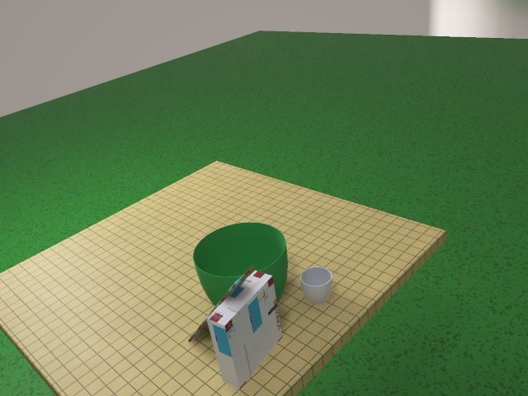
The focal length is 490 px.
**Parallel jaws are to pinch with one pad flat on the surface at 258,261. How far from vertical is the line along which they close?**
about 72°

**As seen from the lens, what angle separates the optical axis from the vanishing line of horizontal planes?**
about 29°

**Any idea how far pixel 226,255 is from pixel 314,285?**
about 193 millimeters

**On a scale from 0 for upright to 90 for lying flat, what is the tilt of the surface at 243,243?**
about 6°

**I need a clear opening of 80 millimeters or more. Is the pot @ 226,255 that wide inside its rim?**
yep

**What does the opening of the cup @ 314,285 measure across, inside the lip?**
about 54 millimeters

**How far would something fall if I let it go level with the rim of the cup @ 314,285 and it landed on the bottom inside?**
about 45 millimeters

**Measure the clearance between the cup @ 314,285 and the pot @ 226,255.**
about 26 millimeters

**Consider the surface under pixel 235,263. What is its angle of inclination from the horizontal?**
about 72°

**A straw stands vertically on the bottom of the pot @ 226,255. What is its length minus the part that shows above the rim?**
about 104 millimeters

